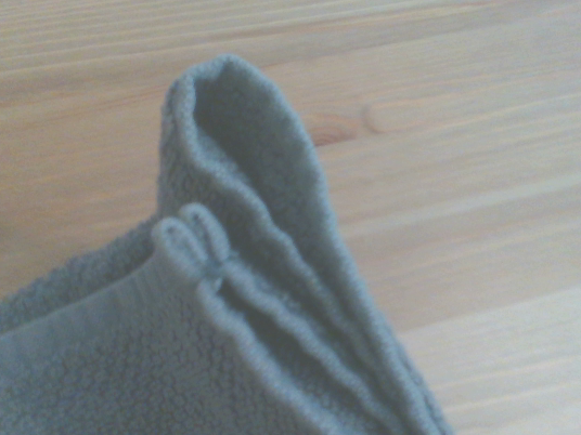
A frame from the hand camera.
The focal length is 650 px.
Along the camera's viewing axis, the surface at 11,267 is 256 mm out.
In camera coordinates, the surface at 111,228 has a depth of 265 mm.
Looking through the camera, the surface at 165,74 is about 291 mm away.
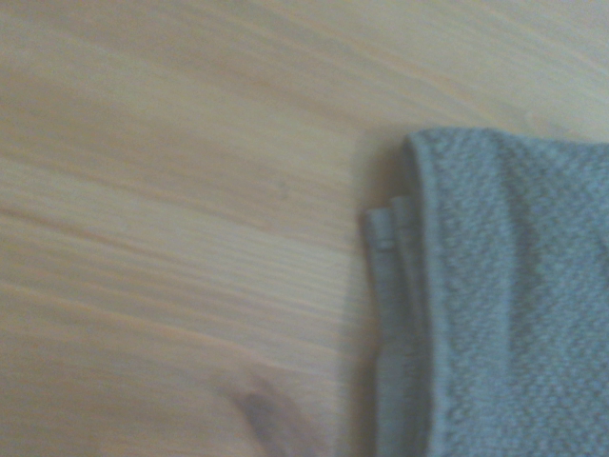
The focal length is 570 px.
Along the camera's viewing axis, the surface at 49,437 is 169 mm out.
In camera coordinates, the surface at 524,42 has a depth of 274 mm.
Looking through the camera, the surface at 234,46 is about 214 mm away.
